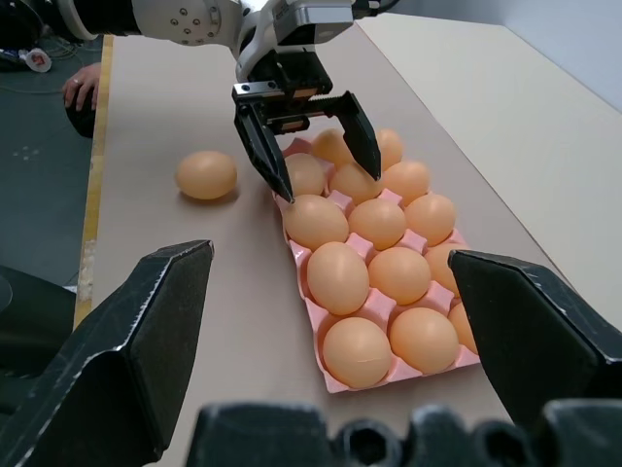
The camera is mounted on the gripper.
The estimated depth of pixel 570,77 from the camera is 70.8 cm.
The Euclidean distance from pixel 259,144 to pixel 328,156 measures 9.0 cm.
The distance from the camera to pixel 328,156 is 33.3 cm.
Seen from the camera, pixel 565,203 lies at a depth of 41.5 cm.
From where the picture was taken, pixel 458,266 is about 10.1 cm away.
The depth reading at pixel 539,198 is 41.3 cm.
